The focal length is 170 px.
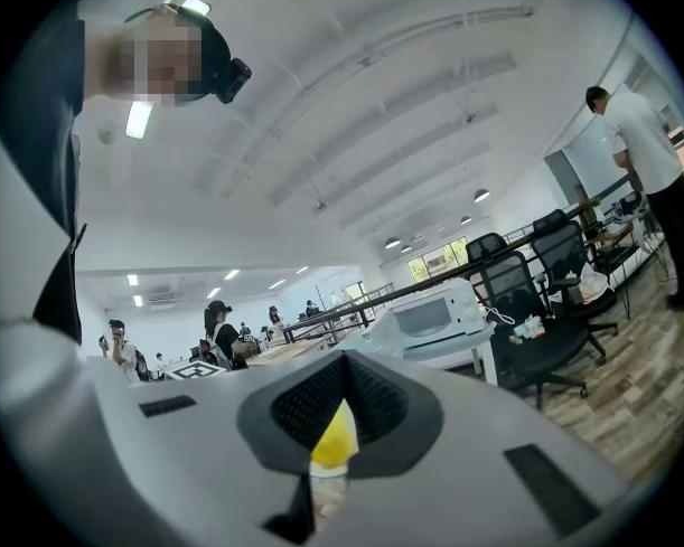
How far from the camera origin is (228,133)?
1.45m

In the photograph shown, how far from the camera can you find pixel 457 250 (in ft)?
16.62

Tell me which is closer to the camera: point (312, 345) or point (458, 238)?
point (312, 345)

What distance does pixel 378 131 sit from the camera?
2510 mm

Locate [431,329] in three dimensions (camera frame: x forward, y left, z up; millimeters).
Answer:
(846, -490, -312)

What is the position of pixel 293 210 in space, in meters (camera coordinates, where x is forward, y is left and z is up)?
(3.880, 1.172, 1.513)

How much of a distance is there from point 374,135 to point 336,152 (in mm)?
844

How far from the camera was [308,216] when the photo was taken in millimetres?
4343

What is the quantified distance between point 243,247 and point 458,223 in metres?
6.39

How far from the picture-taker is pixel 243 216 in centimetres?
278.5

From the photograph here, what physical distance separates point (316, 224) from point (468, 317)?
4470mm

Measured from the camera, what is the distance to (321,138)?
7.532 feet

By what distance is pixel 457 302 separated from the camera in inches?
27.57

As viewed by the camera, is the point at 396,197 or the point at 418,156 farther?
the point at 396,197

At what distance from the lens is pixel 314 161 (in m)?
2.72

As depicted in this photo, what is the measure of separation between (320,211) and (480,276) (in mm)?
4119

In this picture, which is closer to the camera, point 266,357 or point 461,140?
point 266,357

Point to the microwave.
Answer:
(437,311)
